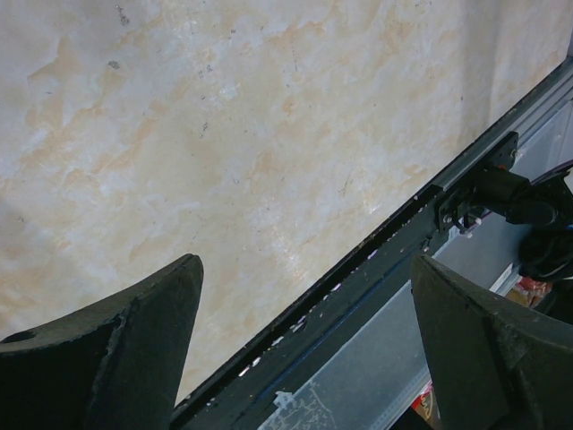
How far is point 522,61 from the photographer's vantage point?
1.674 ft

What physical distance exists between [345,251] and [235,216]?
171 millimetres

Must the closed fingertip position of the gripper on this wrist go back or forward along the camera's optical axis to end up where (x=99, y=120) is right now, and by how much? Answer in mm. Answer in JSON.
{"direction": "forward", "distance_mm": 79}

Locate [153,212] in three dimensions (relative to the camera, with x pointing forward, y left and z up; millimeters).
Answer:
(275, 93, 2)

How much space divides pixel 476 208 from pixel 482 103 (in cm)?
17.8

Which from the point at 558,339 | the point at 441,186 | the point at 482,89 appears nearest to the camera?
the point at 558,339

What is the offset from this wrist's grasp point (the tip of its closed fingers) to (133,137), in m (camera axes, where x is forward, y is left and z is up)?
(0.095, 0.102, 0.067)

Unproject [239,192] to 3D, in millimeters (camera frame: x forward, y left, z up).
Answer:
(313, 37, 18)

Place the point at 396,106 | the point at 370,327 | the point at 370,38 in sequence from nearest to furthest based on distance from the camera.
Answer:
the point at 370,38 → the point at 396,106 → the point at 370,327

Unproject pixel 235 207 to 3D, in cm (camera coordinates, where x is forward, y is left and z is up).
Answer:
(31.9, 4.1, 0.6)

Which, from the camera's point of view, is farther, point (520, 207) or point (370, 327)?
point (370, 327)

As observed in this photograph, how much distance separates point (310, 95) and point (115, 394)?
0.273 meters

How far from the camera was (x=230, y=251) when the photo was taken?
336 mm

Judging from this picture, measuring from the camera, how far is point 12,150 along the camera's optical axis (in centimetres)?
20.8

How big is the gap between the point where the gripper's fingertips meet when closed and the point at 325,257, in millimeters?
283

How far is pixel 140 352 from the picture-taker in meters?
0.096

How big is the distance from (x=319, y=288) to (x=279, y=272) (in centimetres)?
7.8

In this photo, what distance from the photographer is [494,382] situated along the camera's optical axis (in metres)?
0.081

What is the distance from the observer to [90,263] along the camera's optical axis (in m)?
0.263

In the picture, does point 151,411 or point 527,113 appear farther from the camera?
point 527,113

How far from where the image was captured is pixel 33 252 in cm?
23.8

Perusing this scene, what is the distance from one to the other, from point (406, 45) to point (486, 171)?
27.9 cm

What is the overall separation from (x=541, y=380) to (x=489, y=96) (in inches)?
20.45

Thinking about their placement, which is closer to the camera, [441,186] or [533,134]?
[441,186]

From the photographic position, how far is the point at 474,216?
0.627 meters

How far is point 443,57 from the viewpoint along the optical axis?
0.399 metres

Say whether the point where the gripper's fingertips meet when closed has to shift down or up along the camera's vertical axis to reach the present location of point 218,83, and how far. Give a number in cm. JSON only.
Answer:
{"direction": "up", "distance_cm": 10.7}
